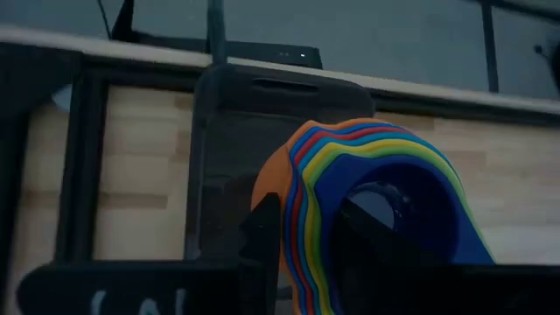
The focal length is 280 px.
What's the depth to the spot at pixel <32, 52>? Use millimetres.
223 millimetres.

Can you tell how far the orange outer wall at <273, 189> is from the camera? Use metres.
0.107 metres.

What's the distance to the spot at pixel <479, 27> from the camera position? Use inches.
59.0 inches.

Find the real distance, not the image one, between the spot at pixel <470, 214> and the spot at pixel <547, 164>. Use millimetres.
407 millimetres.

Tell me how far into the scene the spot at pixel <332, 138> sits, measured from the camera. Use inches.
3.9 inches.

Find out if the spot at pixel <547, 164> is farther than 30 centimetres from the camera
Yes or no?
Yes.

